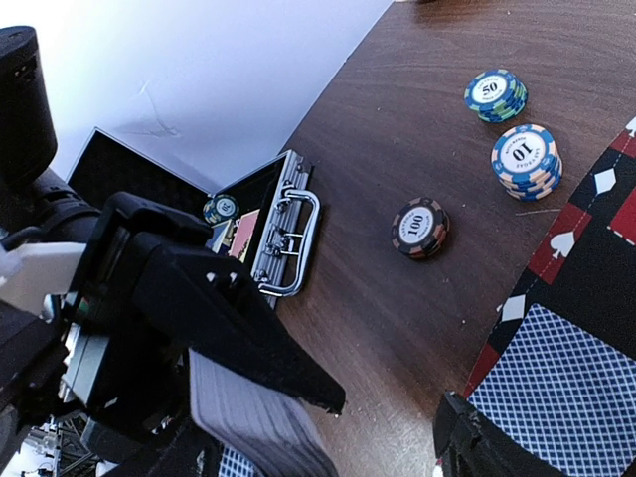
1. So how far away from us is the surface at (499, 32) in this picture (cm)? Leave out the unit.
22.8
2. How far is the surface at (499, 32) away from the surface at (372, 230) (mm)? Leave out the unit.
209
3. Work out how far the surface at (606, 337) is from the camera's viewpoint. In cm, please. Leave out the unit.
10.7
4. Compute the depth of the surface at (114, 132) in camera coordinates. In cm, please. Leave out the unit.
41.6
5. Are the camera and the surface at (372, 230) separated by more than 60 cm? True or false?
false
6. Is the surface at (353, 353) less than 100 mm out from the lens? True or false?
false
